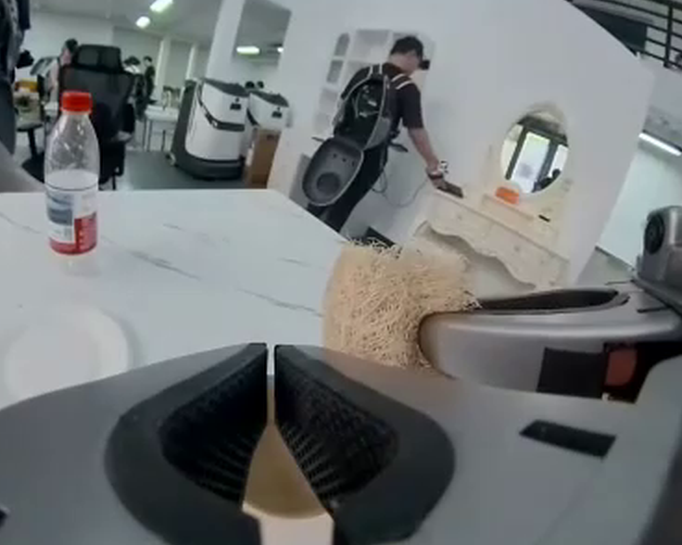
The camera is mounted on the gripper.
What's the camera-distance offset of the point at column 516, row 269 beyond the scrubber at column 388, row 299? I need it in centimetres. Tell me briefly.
Roughly 148 centimeters farther from the camera.
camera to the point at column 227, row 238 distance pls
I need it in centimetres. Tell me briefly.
47 centimeters or so.
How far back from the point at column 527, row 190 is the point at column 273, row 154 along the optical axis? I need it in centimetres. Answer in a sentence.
The point at column 273, row 154 is farther by 93 centimeters.
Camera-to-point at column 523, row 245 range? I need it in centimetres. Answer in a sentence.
That's 157 centimeters.
